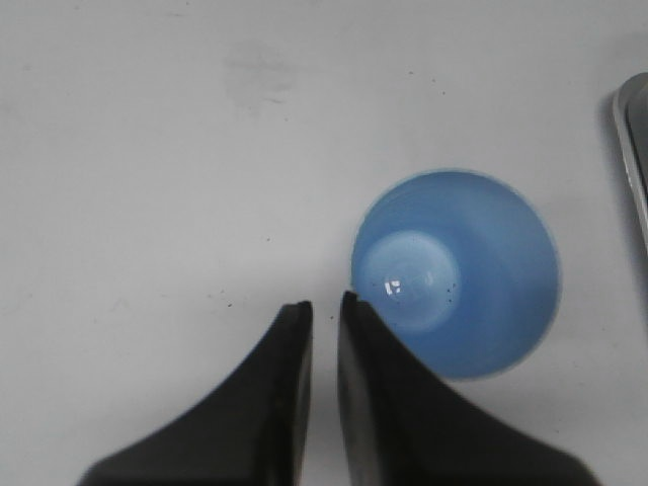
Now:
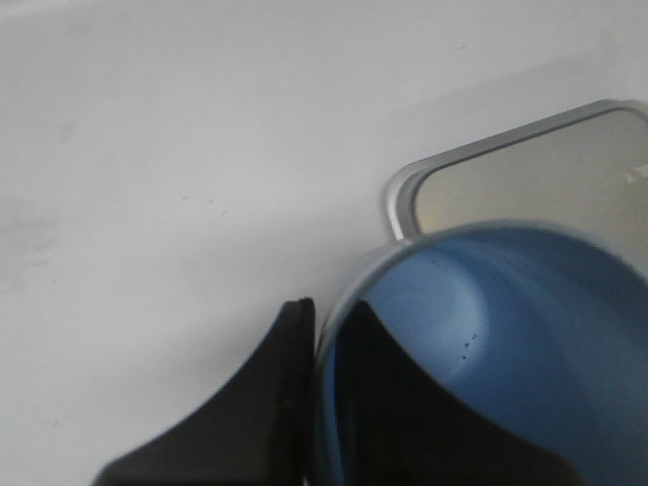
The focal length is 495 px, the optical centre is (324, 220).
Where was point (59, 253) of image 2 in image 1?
[292, 97]
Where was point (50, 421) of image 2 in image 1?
[258, 241]
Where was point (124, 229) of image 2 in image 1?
[351, 88]
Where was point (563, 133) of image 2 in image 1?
out of view
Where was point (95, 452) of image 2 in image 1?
[293, 278]
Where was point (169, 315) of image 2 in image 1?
[379, 173]
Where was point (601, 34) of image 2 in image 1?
out of view
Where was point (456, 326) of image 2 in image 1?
out of view
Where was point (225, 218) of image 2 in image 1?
[443, 97]
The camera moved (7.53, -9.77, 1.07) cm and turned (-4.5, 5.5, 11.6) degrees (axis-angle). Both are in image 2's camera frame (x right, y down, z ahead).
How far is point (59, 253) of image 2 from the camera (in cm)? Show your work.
Same point in image 1: (292, 97)
Lens distortion: small
Corrected for the turn = (292, 97) rotated by (4.5, -5.5, -11.6) degrees = (214, 67)
Disparity in y = 67 - 253 = -186 px
Pixels from centre = 67 - 220 = -153 px
Depth = (focal length · move down - pixels from centre · move ahead) / disparity = (495 · (-9.77) - (-153) · 1.07) / (-186) = (-4836.15 - (-163.71)) / (-186) = -4672.44 / (-186) = 25.1 cm
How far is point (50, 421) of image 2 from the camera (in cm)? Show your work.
Same point in image 1: (258, 241)
Lens distortion: small
Corrected for the turn = (258, 241) rotated by (4.5, -5.5, -11.6) degrees = (211, 220)
Disparity in y = 220 - 421 = -201 px
Pixels from centre = 220 - 220 = 0 px
Depth = (focal length · move down - pixels from centre · move ahead) / disparity = (495 · (-9.77) - 0 · 1.07) / (-201) = (-4836.15 - 0) / (-201) = -4836.15 / (-201) = 24.1 cm
